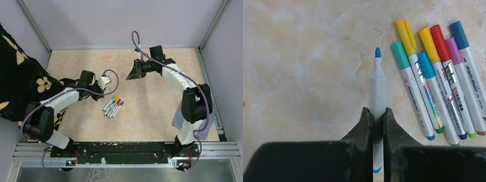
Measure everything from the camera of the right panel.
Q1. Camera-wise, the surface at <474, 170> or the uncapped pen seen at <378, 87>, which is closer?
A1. the surface at <474, 170>

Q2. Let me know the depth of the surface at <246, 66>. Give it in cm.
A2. approximately 21.1 cm

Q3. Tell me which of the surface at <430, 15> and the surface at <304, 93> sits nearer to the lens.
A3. the surface at <430, 15>

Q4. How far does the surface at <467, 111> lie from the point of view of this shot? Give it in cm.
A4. approximately 17.9 cm

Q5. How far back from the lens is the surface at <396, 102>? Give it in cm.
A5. approximately 19.8 cm

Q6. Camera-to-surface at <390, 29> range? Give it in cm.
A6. approximately 18.6 cm

